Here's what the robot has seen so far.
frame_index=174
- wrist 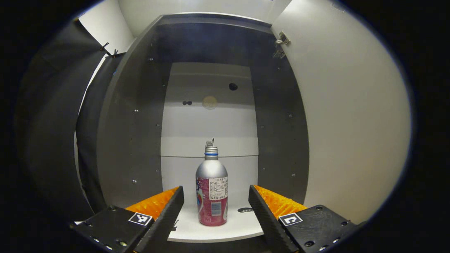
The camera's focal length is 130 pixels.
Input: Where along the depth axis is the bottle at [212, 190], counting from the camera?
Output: The camera depth at the bottle at [212, 190] is 202 millimetres.
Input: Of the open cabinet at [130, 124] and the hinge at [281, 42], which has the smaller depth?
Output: From the camera's viewpoint, the closer of the open cabinet at [130, 124] and the hinge at [281, 42] is the open cabinet.
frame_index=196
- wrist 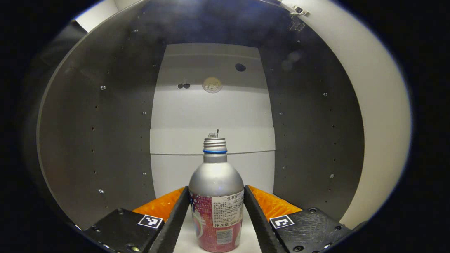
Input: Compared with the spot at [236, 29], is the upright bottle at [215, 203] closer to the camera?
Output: yes
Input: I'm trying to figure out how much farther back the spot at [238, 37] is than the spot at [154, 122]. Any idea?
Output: In this image, the spot at [238, 37] is behind the spot at [154, 122] by roughly 52 millimetres.
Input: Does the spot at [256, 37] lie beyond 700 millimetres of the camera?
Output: no
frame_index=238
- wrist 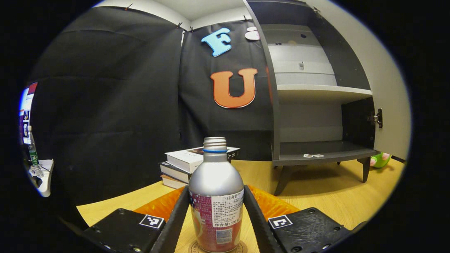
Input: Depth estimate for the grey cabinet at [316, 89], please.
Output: The picture puts the grey cabinet at [316, 89] at a depth of 249 millimetres.
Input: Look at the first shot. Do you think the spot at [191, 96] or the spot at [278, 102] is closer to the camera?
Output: When the spot at [191, 96] and the spot at [278, 102] are compared by distance to the camera, the closer is the spot at [278, 102].
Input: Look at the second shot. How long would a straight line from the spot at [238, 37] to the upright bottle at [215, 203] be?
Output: The vector from the spot at [238, 37] to the upright bottle at [215, 203] has a length of 508 millimetres.
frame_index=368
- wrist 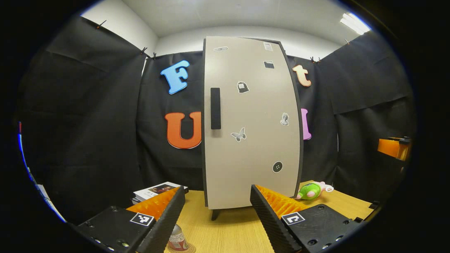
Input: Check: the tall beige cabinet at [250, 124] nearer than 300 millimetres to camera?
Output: no
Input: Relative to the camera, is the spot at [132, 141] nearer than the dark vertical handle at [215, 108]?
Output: no
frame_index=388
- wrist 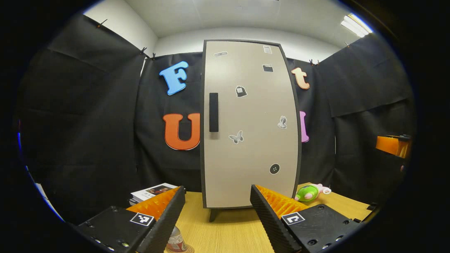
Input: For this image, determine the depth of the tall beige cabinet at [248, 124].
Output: From where the picture was taken, the tall beige cabinet at [248, 124] is about 457 millimetres away.
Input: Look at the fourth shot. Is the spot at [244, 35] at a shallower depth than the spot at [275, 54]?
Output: no
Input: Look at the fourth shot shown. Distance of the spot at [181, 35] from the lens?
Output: The spot at [181, 35] lies at roughly 1391 millimetres from the camera.
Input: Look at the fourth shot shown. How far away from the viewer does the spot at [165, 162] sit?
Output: From the lens, the spot at [165, 162] is about 865 millimetres away.
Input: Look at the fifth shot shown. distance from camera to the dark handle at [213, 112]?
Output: The picture puts the dark handle at [213, 112] at a depth of 456 millimetres.
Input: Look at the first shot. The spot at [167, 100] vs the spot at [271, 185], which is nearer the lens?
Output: Between the spot at [167, 100] and the spot at [271, 185], the lens is nearest to the spot at [271, 185].
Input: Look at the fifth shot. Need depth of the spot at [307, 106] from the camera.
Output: The estimated depth of the spot at [307, 106] from the camera is 970 millimetres.
